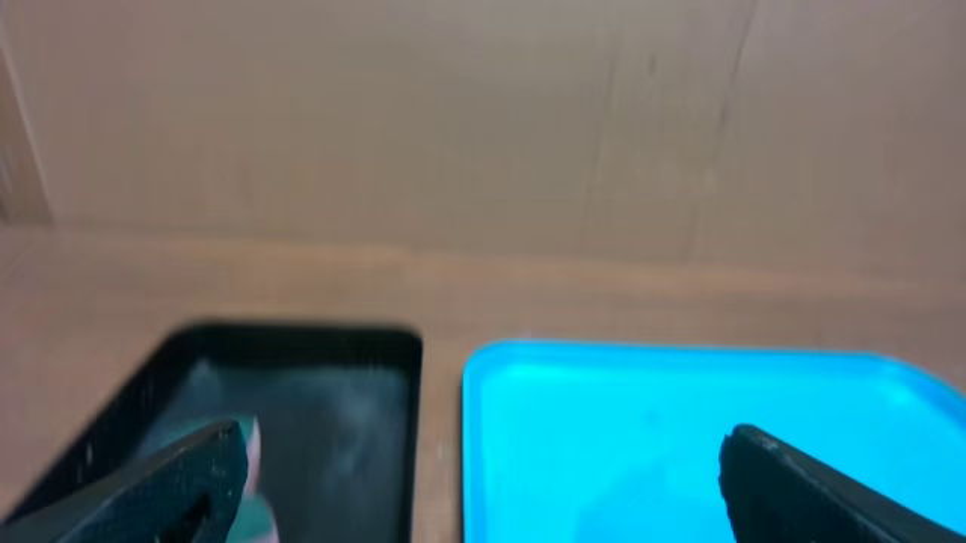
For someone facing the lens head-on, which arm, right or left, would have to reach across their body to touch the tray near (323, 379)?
left
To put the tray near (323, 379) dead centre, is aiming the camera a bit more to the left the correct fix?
yes
